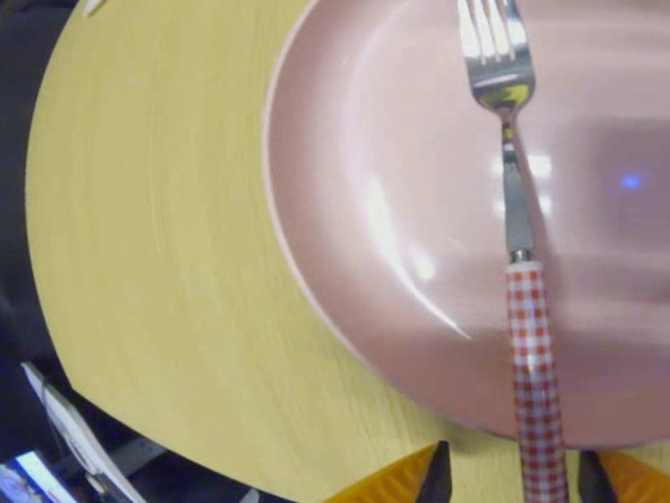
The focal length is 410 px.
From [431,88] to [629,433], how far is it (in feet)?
0.435

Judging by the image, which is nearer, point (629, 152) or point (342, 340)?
point (629, 152)

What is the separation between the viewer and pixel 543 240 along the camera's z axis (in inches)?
4.11

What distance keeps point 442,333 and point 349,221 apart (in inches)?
1.95

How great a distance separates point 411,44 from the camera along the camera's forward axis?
11.9cm

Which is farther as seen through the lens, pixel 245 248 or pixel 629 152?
pixel 245 248

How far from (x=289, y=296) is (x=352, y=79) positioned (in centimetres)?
9.4

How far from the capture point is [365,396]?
0.153m

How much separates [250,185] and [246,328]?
0.070 metres

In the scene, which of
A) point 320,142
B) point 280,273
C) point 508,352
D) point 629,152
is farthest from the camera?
point 280,273

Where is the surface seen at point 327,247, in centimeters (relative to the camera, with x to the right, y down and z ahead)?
(-0.3, -0.2, 13.0)

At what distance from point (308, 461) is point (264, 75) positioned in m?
0.199

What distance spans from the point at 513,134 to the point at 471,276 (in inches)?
1.96

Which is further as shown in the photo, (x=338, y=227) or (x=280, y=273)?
(x=280, y=273)

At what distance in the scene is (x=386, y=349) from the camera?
119 millimetres

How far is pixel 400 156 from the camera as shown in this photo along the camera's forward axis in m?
0.125

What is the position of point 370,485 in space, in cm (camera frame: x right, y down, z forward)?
(0.3, 8.1, 10.9)

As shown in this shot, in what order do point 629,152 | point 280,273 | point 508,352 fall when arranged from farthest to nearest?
point 280,273 > point 508,352 > point 629,152

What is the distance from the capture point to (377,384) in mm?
149

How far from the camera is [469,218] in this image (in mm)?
116

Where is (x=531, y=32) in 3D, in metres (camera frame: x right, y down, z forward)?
(0.050, -0.078, 0.098)

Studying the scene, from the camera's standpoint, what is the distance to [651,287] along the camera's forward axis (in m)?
0.087

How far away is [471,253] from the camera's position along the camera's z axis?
116mm
